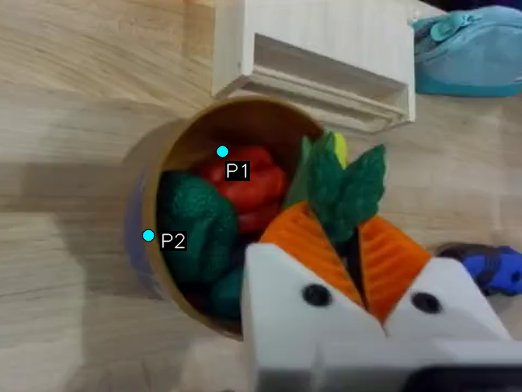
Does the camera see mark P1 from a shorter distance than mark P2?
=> no
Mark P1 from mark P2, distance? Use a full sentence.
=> The distance of mark P1 from mark P2 is about 110 millimetres.
